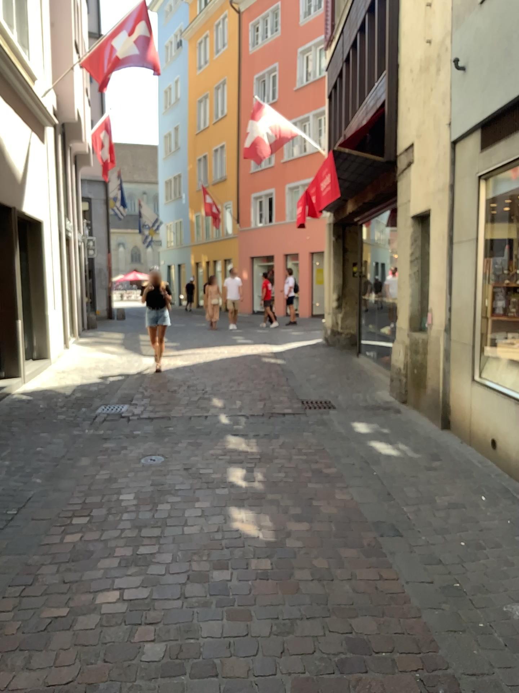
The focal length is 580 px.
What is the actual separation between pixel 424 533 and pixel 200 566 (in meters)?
1.28

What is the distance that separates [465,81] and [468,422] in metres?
2.74

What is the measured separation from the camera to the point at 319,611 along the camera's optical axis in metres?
2.45

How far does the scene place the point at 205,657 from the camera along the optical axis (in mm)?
2146

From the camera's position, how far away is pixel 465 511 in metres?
3.52

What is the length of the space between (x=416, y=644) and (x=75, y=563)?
1.66m

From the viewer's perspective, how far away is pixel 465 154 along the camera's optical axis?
4770 millimetres

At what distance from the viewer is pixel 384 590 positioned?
8.66 ft

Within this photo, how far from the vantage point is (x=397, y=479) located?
414 centimetres

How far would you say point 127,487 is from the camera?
3.96 m

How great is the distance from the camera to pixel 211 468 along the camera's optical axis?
4352mm

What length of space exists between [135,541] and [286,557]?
83 centimetres

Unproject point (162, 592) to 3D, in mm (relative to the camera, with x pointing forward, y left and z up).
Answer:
(2596, 438, -1104)

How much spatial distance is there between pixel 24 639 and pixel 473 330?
12.6 feet

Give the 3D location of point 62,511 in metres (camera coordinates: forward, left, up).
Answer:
(3.58, 1.22, -1.02)

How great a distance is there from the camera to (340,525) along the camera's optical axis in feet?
11.0

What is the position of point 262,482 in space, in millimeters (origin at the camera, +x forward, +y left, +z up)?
(4059, -11, -955)
